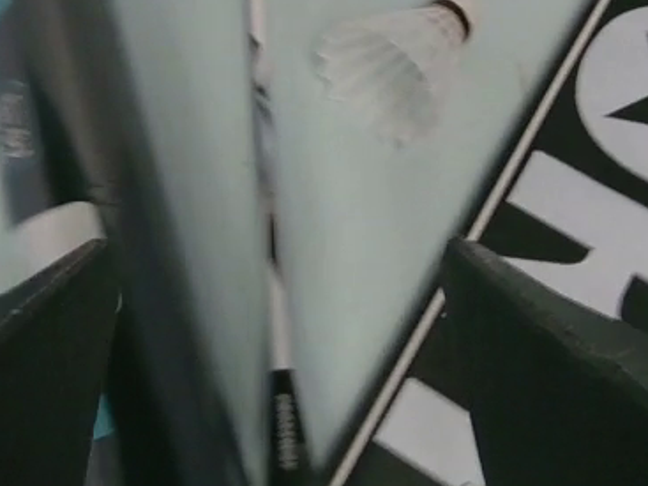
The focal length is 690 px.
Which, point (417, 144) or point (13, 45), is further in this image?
point (417, 144)

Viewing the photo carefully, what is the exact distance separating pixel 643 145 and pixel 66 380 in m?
0.287

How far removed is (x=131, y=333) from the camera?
241 mm

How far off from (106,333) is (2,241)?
0.666 feet

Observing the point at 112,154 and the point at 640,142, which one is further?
the point at 640,142

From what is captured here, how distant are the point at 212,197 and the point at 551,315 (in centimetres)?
23.0

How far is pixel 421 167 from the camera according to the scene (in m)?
0.323

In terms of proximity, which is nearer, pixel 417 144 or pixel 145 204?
pixel 145 204

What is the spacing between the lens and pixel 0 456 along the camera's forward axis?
85 millimetres

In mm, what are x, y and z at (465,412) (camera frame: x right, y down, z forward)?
(57, 68, 291)

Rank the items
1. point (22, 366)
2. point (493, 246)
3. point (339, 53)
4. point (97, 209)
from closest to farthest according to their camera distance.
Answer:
point (22, 366), point (97, 209), point (493, 246), point (339, 53)

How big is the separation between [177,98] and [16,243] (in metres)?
0.110

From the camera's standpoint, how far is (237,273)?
308 millimetres

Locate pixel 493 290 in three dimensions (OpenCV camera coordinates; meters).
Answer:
(0.027, 0.007, 0.113)

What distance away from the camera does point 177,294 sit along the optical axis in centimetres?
25.9

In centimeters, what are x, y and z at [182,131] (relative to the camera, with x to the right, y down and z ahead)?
(-6.7, -5.3, 32.1)

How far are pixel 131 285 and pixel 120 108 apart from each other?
7.4cm

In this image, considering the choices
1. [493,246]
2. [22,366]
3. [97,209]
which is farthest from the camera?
[493,246]

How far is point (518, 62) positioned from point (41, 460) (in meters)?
0.299

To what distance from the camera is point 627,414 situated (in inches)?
2.80

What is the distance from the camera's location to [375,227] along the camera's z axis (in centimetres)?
31.6

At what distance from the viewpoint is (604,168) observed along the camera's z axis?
12.39 inches

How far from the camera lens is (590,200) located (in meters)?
0.311
